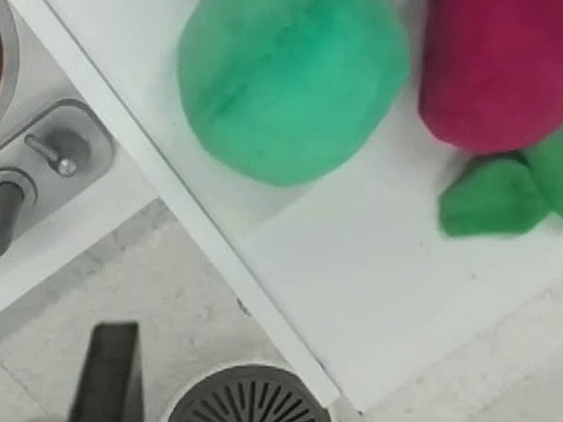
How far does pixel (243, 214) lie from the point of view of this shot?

338 mm.

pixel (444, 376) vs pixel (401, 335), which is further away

Pixel (444, 376).

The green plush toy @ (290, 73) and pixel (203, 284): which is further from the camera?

Pixel (203, 284).

